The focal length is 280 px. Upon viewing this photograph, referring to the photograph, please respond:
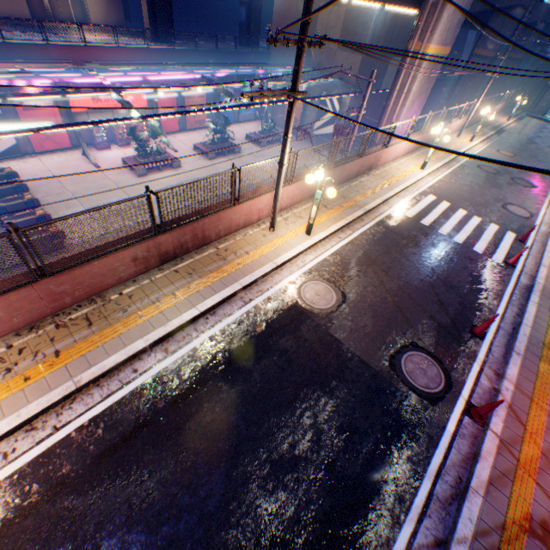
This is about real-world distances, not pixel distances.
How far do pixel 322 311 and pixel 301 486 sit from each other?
13.2 feet

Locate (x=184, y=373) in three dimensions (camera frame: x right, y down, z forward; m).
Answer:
(-1.95, 2.11, 5.90)

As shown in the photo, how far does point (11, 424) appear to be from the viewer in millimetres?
4672

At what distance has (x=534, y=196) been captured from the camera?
52.5 ft

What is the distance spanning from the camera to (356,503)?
4.75 m

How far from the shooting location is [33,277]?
562 cm

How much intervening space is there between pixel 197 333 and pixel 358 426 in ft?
13.4

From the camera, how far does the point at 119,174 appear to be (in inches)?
877

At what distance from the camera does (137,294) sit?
6922 mm

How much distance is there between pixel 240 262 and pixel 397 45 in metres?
34.8

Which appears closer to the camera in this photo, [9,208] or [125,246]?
[125,246]

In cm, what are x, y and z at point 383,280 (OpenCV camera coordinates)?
(353, 18, 893)

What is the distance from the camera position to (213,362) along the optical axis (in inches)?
243

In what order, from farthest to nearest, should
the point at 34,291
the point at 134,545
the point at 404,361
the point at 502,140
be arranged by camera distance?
the point at 502,140 > the point at 404,361 > the point at 34,291 > the point at 134,545

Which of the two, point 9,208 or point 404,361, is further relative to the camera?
point 9,208

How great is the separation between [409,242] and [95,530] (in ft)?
37.6

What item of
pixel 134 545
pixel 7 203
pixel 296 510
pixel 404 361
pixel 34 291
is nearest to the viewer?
pixel 134 545

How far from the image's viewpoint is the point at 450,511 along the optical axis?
4.84 meters

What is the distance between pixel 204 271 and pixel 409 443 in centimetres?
628

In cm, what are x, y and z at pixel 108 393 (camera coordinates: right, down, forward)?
(-327, 232, 541)

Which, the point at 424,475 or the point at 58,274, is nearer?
the point at 424,475

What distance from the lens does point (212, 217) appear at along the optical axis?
26.3 feet

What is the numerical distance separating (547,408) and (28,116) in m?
32.4
